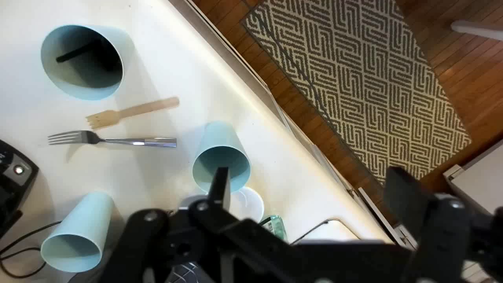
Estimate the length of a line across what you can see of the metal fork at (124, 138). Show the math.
Physical size ≈ 21.6 cm
Endpoints: (48, 137), (176, 140)
Size in the image = √((176 - 48)² + (140 - 137)²) = 128 px
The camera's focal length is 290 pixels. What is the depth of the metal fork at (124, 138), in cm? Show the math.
Distance = focal length · physical size / size in the image = 290 · 21.6 / 128 = 48.9 cm
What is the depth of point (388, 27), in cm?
151.1
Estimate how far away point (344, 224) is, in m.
0.712
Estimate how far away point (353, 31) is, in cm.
149.9
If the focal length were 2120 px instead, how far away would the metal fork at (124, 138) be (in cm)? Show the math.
Distance = focal length · physical size / size in the image = 2120 · 21.6 / 128 = 357.8 cm
